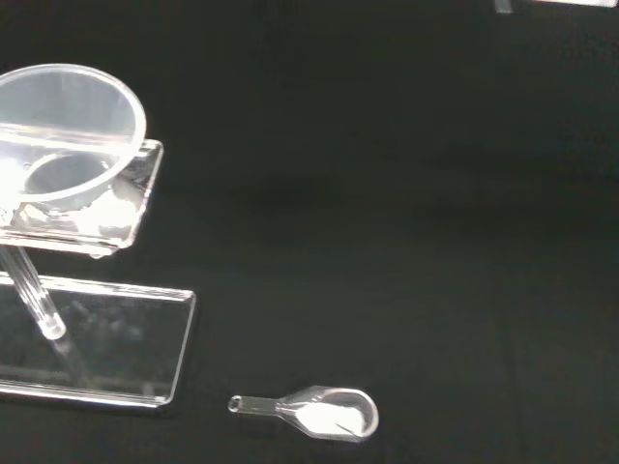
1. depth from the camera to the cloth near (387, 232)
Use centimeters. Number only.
54.9
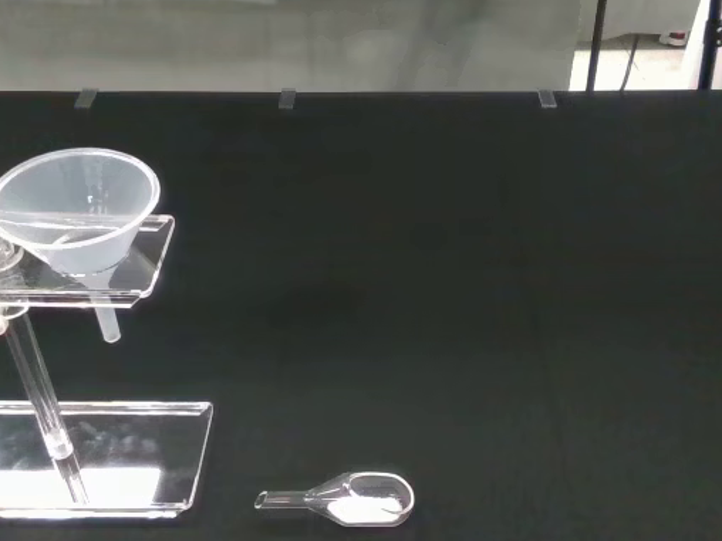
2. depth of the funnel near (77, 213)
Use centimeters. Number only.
52.9
